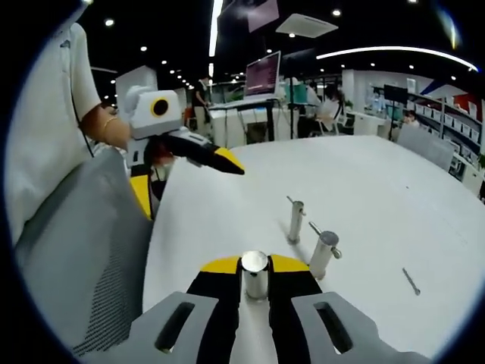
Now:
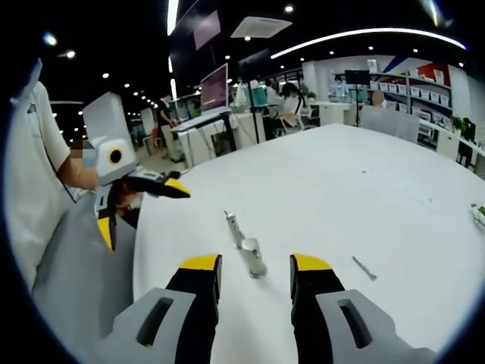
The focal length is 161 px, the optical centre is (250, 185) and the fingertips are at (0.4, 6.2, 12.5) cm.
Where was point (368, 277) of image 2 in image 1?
[413, 290]
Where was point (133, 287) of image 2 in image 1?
[148, 269]
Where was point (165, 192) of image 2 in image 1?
[212, 162]
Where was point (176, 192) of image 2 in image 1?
[226, 165]
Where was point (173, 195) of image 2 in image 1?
[220, 167]
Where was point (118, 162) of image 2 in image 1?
[162, 115]
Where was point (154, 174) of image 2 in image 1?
[200, 139]
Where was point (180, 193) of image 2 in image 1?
[231, 167]
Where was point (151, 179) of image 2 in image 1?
[198, 143]
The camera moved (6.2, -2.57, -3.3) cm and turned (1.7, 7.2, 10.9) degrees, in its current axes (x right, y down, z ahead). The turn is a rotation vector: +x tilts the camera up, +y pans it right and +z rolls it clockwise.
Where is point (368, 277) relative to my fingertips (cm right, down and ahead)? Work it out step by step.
Same point in image 1: (413, 290)
Lens distortion: too large to triangulate
Depth ≈ 14.3 cm
Right of the camera ≈ 15.5 cm
Down from the camera ≈ 12.3 cm
Offset = (right, down, depth) - fingertips = (15.5, 12.3, 14.3) - (0.4, 6.2, 12.5) = (15.1, 6.1, 1.8) cm
Would the fingertips close on that exact spot? no
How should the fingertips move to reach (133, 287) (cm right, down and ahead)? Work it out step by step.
Same point in image 1: (148, 269)
Lens distortion: too large to triangulate
Depth ≈ 17.5 cm
Right of the camera ≈ -19.8 cm
Down from the camera ≈ 17.4 cm
Offset = (right, down, depth) - fingertips = (-19.8, 17.4, 17.5) - (0.4, 6.2, 12.5) = (-20.2, 11.2, 5.0) cm
Would the fingertips close on that exact spot? no
